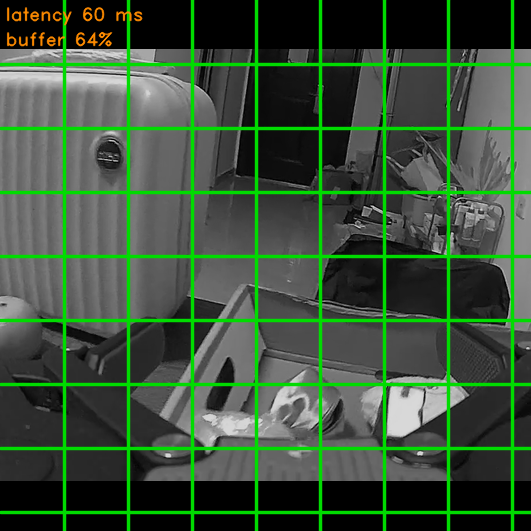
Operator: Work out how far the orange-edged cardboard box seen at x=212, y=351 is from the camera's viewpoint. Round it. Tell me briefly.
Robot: Around 0.28 metres.
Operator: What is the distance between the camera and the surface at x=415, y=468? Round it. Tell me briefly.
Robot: The depth is 0.06 metres.
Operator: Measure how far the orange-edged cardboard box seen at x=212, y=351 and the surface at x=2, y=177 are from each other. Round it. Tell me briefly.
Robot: Close to 0.24 metres.
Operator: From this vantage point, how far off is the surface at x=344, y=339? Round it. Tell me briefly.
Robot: Looks like 0.38 metres.
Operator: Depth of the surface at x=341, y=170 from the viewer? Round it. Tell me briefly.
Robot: I'd estimate 4.09 metres.
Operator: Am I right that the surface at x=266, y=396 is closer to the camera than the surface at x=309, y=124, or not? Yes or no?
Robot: Yes
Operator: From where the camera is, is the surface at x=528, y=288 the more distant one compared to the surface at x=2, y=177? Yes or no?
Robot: Yes
